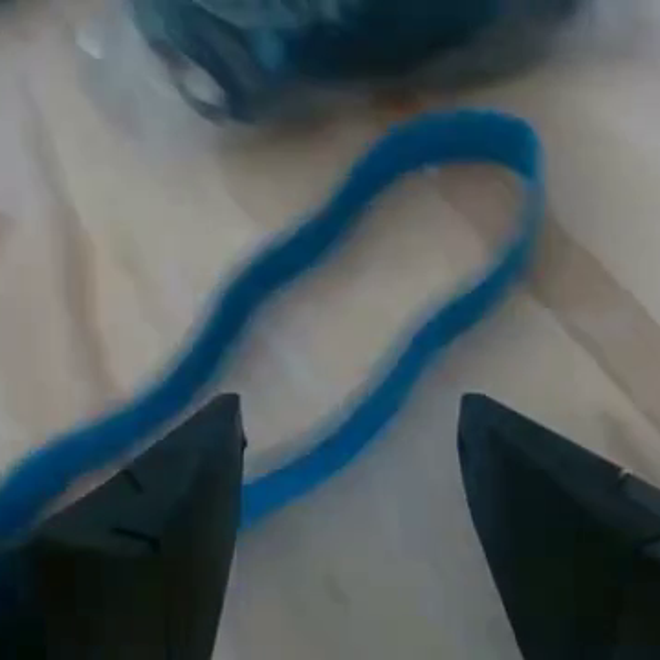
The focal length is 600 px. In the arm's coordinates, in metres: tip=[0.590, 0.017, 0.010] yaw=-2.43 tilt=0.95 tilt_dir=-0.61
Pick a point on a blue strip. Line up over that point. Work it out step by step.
Blue strip: pixel (466, 136)
Going straight down, the gripper lands at: (383, 458)
Gap right in the image ~ 0.028 m
Gap up in the image ~ 0.081 m
Image right, in the arm's axes = (cos(yaw), sin(yaw)) = (cos(-2.43), sin(-2.43)) = (-0.757, -0.653)
Image up, in the arm's axes = (-sin(yaw), cos(yaw)) = (0.653, -0.757)
Move = gap right * image right + gap up * image up = 0.028 * (-0.757, -0.653) + 0.081 * (0.653, -0.757) = (0.032, -0.080) m
Goal = tip + move = (0.590, 0.017) + (0.032, -0.080) = (0.622, -0.063) m
Distance to move = sqrt(0.032**2 + (-0.080)**2) = 0.086 m
Lined up before the move (within 0.02 m)? 0.086 >= 0.02, so no
